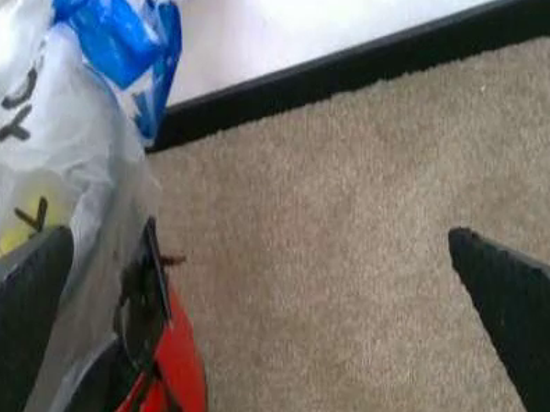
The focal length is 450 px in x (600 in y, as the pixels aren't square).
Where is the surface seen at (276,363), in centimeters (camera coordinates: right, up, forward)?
(-0.1, -12.3, 46.8)

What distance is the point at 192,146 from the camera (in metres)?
0.640

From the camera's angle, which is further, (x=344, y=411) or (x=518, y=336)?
(x=344, y=411)

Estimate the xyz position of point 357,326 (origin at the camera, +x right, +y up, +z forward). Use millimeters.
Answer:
(80, -92, 470)

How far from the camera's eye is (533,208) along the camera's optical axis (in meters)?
0.492

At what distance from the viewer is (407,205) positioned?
1.723 ft

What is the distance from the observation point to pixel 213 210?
0.581m

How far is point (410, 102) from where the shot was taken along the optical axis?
0.591 meters

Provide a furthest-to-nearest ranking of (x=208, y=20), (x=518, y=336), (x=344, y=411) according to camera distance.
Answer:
1. (x=208, y=20)
2. (x=344, y=411)
3. (x=518, y=336)

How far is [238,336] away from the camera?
1.610 feet

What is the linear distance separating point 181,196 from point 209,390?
0.701 feet

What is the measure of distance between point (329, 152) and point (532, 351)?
49.1 cm

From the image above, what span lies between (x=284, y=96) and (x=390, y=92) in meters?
0.133

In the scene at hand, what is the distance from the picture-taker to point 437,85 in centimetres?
59.2

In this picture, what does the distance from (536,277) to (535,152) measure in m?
0.482

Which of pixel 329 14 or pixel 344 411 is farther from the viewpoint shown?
pixel 329 14

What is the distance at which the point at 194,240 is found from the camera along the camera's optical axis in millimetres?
565

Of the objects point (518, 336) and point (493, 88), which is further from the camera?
point (493, 88)

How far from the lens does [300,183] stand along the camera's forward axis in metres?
0.571

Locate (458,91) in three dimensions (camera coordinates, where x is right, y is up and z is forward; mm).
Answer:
(216, 102, 582)

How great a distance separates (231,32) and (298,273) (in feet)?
0.762

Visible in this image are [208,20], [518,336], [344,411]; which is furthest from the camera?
[208,20]

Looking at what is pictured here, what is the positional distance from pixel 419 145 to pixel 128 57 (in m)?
0.364
